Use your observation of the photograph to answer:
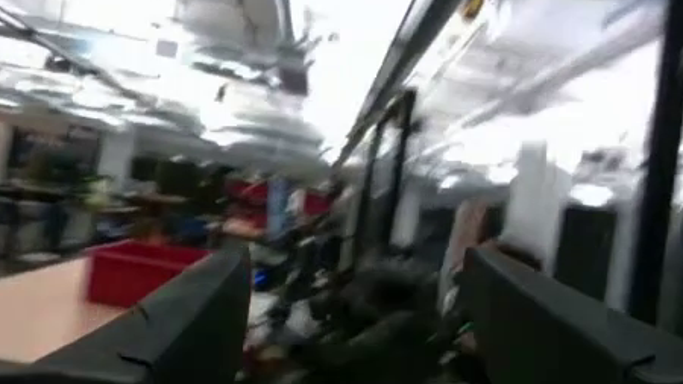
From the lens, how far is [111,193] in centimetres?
533.4

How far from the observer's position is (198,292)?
0.079 meters

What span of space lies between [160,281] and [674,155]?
5.879 feet

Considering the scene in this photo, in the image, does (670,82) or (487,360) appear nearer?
(487,360)

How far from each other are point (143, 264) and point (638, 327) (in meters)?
2.098

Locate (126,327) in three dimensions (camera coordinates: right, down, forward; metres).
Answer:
(-0.029, 0.018, 0.065)

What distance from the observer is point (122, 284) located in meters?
1.963

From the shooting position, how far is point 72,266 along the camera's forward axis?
257.1cm

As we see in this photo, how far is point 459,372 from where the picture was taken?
7.059 ft

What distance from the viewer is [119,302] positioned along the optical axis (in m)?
1.955

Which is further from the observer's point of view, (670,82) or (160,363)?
(670,82)

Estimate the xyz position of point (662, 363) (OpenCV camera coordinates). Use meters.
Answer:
(0.039, 0.021, 0.062)

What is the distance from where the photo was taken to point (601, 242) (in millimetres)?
3674

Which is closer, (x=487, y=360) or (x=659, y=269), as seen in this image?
(x=487, y=360)

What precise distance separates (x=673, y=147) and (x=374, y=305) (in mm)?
485

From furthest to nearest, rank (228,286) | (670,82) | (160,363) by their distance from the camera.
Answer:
(670,82) > (228,286) > (160,363)

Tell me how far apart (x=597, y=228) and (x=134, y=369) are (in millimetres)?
4188

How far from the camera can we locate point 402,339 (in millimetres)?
469

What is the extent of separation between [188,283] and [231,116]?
5.718 metres

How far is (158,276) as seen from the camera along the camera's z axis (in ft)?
6.440

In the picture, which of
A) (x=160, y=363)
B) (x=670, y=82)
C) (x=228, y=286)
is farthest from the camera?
(x=670, y=82)

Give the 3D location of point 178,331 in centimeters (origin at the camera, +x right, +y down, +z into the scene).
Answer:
(-2.2, 1.9, 6.6)
